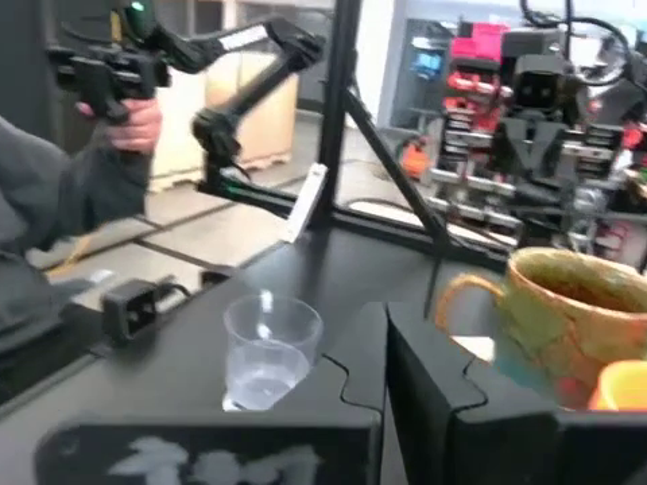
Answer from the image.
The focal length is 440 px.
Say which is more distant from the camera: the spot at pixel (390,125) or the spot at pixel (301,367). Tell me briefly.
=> The farther one is the spot at pixel (390,125).
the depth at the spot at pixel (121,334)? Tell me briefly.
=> It's roughly 0.40 m from the lens.
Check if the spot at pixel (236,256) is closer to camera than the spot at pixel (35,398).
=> no
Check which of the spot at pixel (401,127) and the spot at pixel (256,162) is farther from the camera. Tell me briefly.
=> The spot at pixel (401,127), by depth.
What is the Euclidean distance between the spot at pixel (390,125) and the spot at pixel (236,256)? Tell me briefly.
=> Straight line: 2.93 m.
